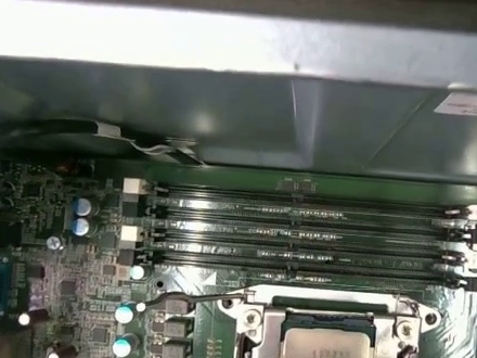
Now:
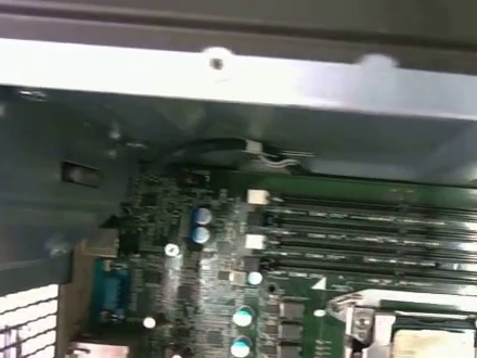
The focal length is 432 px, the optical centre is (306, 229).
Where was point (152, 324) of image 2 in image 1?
[27, 321]
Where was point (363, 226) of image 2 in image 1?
[255, 217]
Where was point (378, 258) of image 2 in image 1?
[271, 252]
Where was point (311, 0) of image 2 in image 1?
out of view
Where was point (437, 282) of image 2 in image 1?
[334, 278]
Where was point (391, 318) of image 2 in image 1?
[283, 315]
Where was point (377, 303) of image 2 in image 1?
[270, 299]
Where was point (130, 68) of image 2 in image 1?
out of view
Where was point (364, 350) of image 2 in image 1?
[255, 350]
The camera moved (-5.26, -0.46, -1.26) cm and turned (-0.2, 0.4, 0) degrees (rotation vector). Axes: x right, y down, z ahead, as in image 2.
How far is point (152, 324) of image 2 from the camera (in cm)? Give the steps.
In image 1: (27, 321)
Lens distortion: small
With the camera's turn undone = (27, 321) rotated by (0.2, -0.4, 0) degrees = (23, 320)
Shift in x = 23 - 152 = -129 px
Pixels from centre = 23 - 306 = -283 px
Depth = (focal length * move right - pixels from centre * move ahead) / shift = (432 * (-5.26) - (-283) * (-1.26)) / (-129) = (-2272.32 - 356.58) / (-129) = -2628.9 / (-129) = 20.4 cm
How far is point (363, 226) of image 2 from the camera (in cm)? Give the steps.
In image 1: (255, 217)
Lens distortion: small
With the camera's turn undone = (255, 217) rotated by (0.2, -0.4, 0) degrees = (252, 215)
Shift in x = 252 - 363 = -111 px
Pixels from centre = 252 - 306 = -54 px
Depth = (focal length * move right - pixels from centre * move ahead) / shift = (432 * (-5.26) - (-54) * (-1.26)) / (-111) = (-2272.32 - 68.04) / (-111) = -2340.36 / (-111) = 21.1 cm
